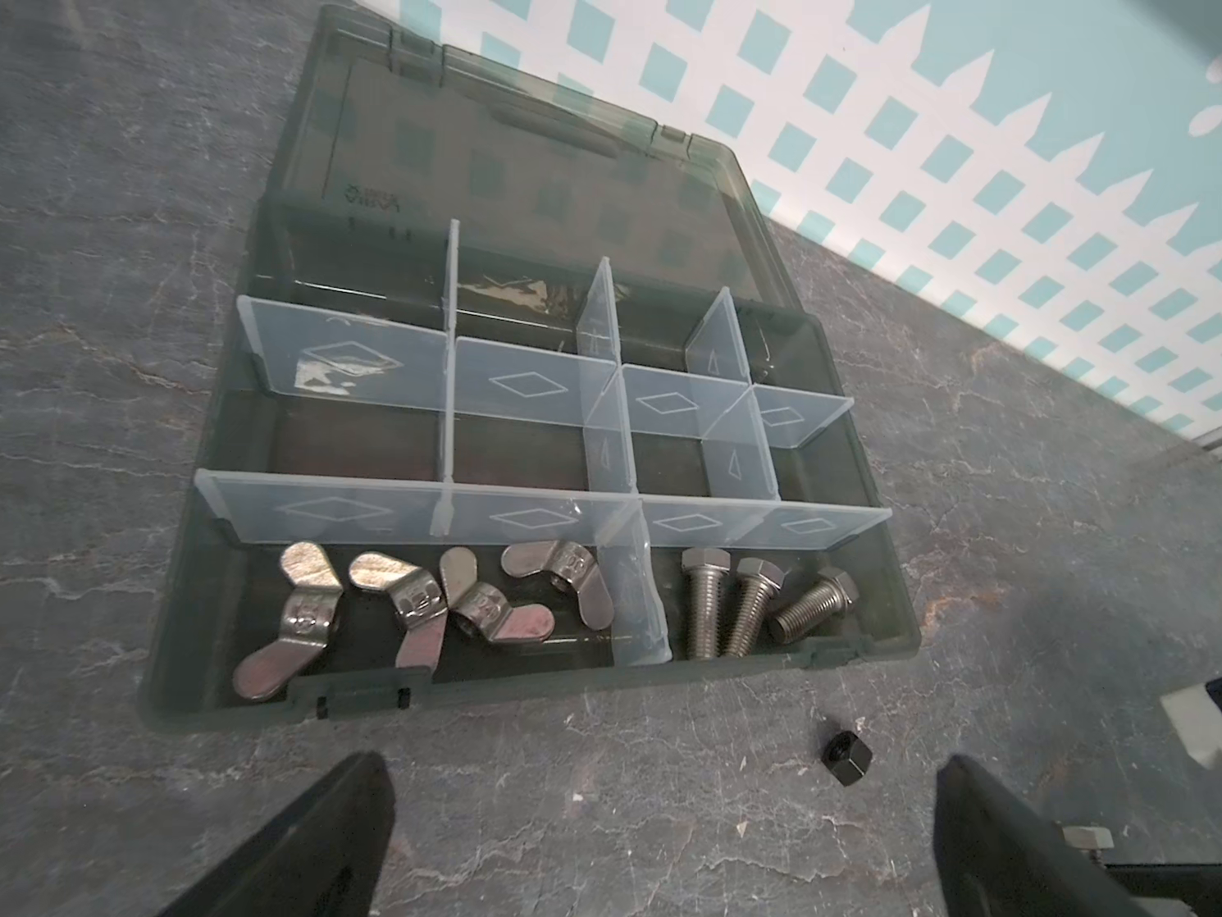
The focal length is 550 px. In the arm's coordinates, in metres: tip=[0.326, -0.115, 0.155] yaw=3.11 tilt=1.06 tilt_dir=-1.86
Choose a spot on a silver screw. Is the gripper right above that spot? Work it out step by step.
Silver screw: at (833, 596)
Where the gripper would land: (491, 813)
Gap right in the image: about 0.162 m
Gap up in the image: about 0.093 m
Image right, in the arm's axes = (cos(yaw), sin(yaw)) = (cos(3.11), sin(3.11)) = (-1.000, 0.032)
Image up, in the arm's axes = (-sin(yaw), cos(yaw)) = (-0.032, -1.000)
Move = gap right * image right + gap up * image up = 0.162 * (-1.000, 0.032) + 0.093 * (-0.032, -1.000) = (-0.165, -0.088) m
New position = tip + move = (0.326, -0.115) + (-0.165, -0.088) = (0.161, -0.203) m
Length of the move = sqrt((-0.165)^2 + (-0.088)^2) = 0.187 m
Lined up (within 0.02 m)? 0.187 >= 0.02, so no
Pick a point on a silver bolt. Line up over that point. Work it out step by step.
Silver bolt: at (707, 562)
Where the gripper would land: (491, 813)
Gap right in the image: about 0.083 m
Gap up in the image: about 0.097 m
Image right, in the arm's axes = (cos(yaw), sin(yaw)) = (cos(3.11), sin(3.11)) = (-1.000, 0.032)
Image up, in the arm's axes = (-sin(yaw), cos(yaw)) = (-0.032, -1.000)
Move = gap right * image right + gap up * image up = 0.083 * (-1.000, 0.032) + 0.097 * (-0.032, -1.000) = (-0.086, -0.094) m
New position = tip + move = (0.326, -0.115) + (-0.086, -0.094) = (0.240, -0.209) m
Length of the move = sqrt((-0.086)^2 + (-0.094)^2) = 0.127 m
Lined up before moving (within 0.02 m)? 0.127 >= 0.02, so no
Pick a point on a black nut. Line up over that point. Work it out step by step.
Black nut: at (850, 756)
Where the gripper would land: (491, 813)
Gap right in the image: about 0.158 m
Gap up in the image: about 0.021 m
Image right, in the arm's axes = (cos(yaw), sin(yaw)) = (cos(3.11), sin(3.11)) = (-1.000, 0.032)
Image up, in the arm's axes = (-sin(yaw), cos(yaw)) = (-0.032, -1.000)
Move = gap right * image right + gap up * image up = 0.158 * (-1.000, 0.032) + 0.021 * (-0.032, -1.000) = (-0.159, -0.016) m
New position = tip + move = (0.326, -0.115) + (-0.159, -0.016) = (0.167, -0.131) m
Length of the move = sqrt((-0.159)^2 + (-0.016)^2) = 0.160 m
Lined up before moving (within 0.02 m)? 0.160 >= 0.02, so no
